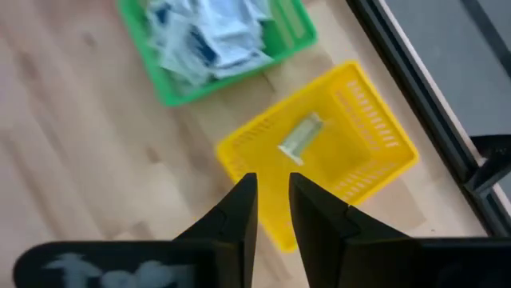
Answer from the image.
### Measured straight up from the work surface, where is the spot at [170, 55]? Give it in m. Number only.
0.042

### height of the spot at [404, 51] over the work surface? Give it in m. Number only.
0.017

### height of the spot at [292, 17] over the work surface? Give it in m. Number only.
0.035

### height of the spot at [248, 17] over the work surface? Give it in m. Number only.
0.056

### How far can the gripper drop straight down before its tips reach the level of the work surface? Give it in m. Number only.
0.172

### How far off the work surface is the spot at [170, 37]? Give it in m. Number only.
0.046

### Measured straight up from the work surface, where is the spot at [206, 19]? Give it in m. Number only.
0.060

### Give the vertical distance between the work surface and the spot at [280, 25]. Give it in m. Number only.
0.023

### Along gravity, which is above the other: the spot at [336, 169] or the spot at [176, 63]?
spot at [176, 63]

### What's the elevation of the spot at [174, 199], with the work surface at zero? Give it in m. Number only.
0.000

